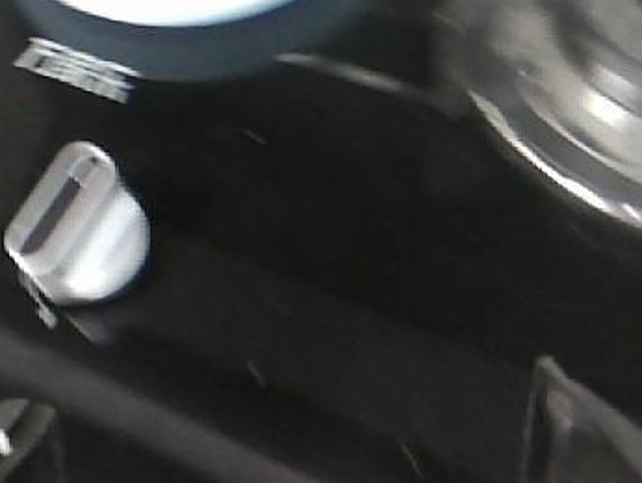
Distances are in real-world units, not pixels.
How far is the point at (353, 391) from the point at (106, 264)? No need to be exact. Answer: 9 cm
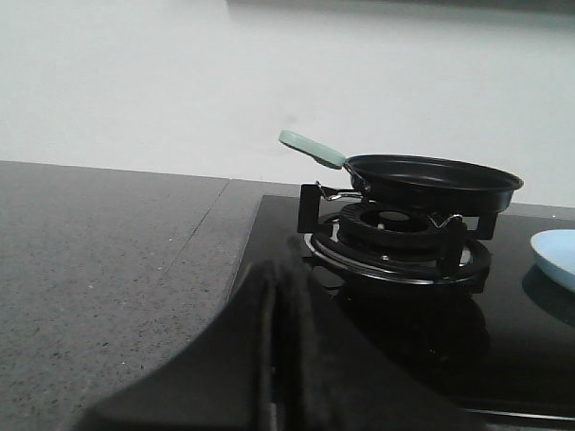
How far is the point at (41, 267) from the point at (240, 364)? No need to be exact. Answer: 38 cm
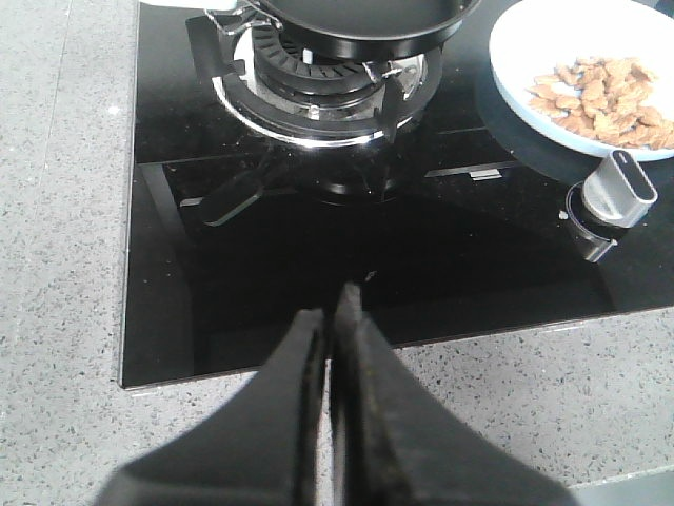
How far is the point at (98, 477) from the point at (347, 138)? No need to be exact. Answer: 25 cm
